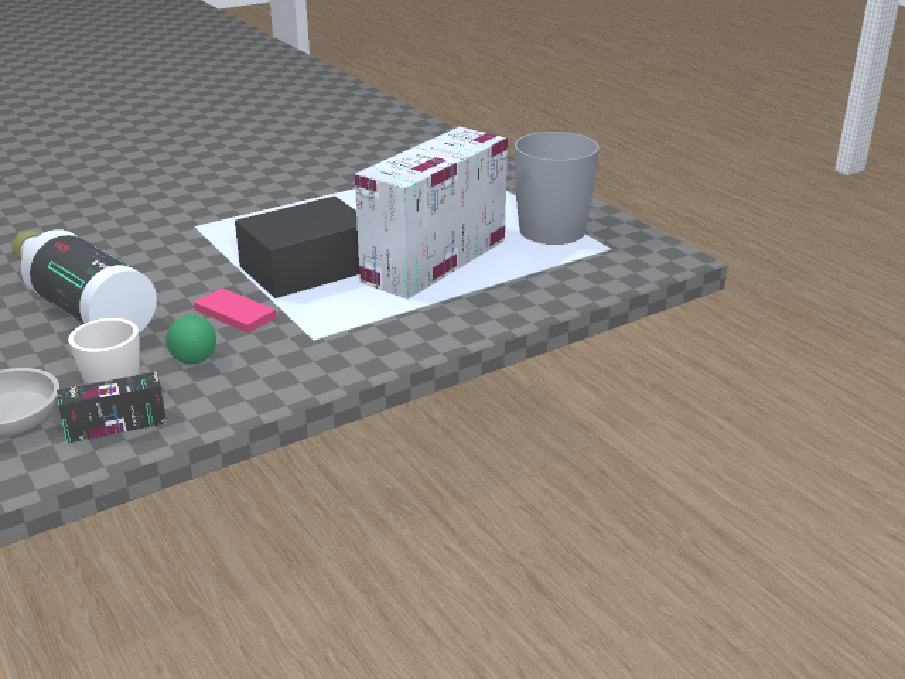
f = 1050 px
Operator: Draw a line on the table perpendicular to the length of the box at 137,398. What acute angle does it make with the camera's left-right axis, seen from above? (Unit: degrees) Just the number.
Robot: 69
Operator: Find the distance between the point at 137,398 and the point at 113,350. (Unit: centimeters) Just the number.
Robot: 4.8
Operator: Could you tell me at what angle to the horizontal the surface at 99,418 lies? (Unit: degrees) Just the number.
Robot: 90
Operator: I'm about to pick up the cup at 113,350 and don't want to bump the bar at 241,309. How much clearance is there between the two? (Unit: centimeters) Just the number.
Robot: 10.0
